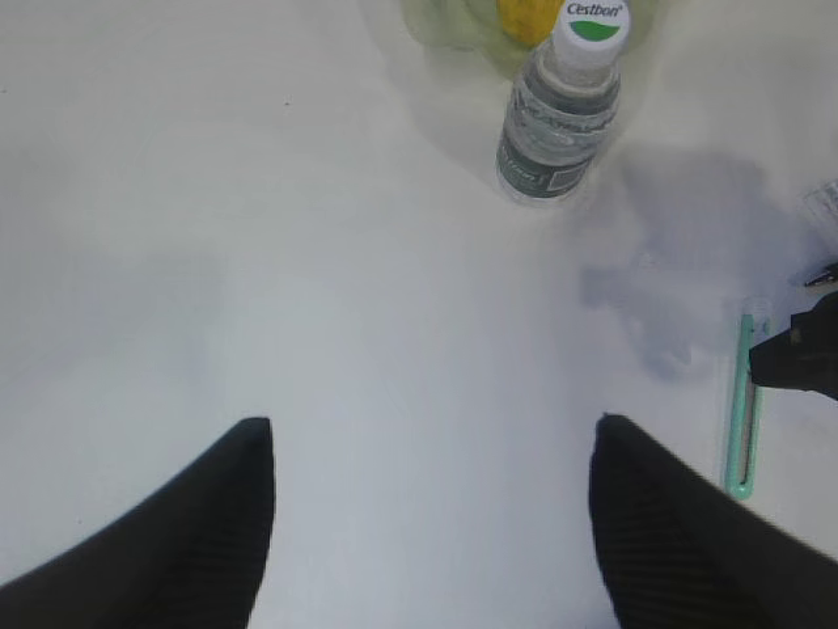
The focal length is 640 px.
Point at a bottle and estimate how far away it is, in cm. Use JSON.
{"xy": [566, 88], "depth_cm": 31.9}
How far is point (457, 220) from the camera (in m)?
0.46
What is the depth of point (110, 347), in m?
0.45
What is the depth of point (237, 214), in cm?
46.5
